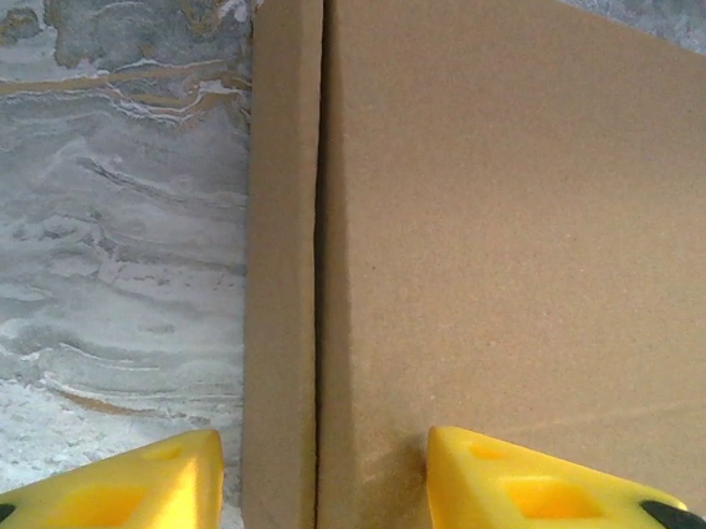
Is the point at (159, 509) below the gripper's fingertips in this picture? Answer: Yes.
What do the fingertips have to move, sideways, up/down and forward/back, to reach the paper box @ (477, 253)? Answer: 0.036 metres right, 0.028 metres up, 0.034 metres forward.
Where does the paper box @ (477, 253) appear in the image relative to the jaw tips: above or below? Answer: Above.
